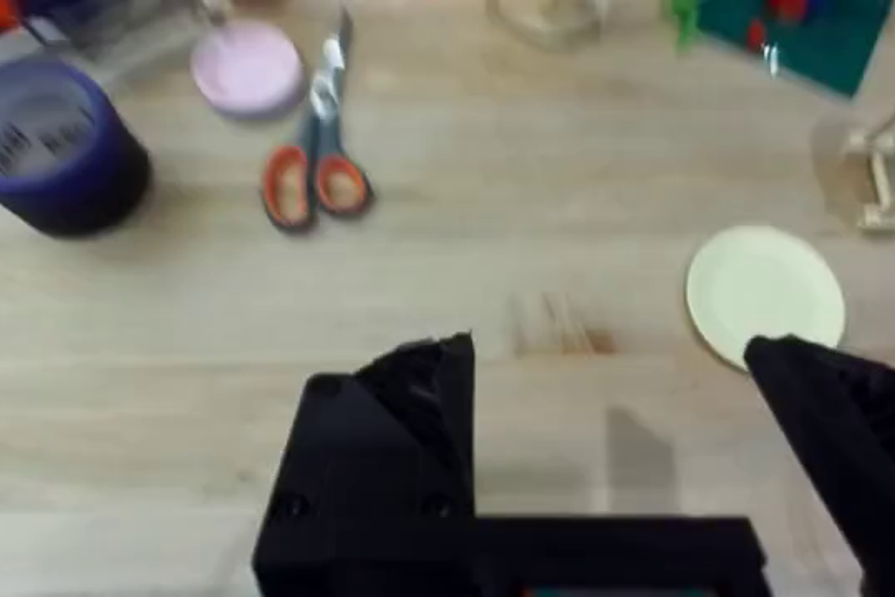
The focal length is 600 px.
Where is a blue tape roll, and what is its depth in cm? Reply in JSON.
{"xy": [40, 141], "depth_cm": 41.0}
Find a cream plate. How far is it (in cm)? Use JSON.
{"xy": [764, 294], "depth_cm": 44.5}
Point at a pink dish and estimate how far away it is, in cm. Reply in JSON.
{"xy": [247, 70], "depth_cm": 47.8}
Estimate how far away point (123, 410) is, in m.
0.39
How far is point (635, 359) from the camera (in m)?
0.42
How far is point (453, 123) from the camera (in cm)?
48.2
